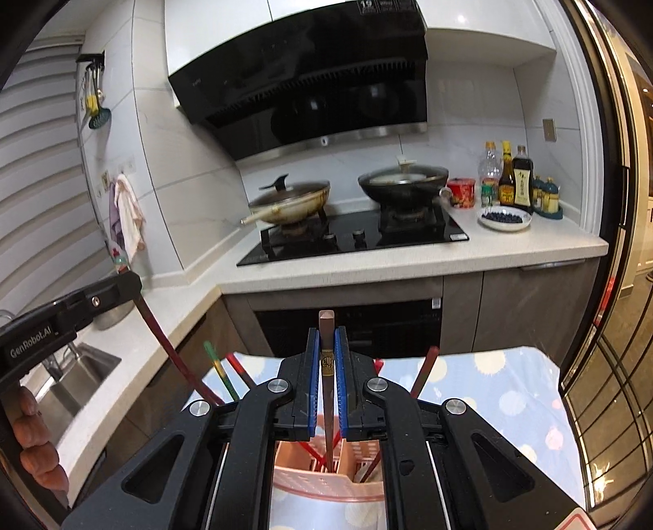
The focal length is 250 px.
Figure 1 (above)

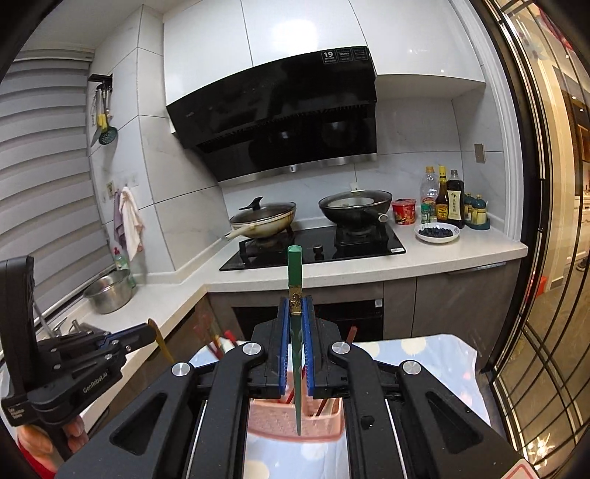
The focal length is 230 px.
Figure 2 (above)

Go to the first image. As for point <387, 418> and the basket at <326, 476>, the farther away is the basket at <326, 476>.
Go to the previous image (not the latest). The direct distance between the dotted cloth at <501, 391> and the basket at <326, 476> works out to 313 millimeters.
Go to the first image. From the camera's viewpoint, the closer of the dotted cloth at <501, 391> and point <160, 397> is the dotted cloth at <501, 391>.
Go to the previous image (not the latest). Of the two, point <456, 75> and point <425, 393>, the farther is point <456, 75>.
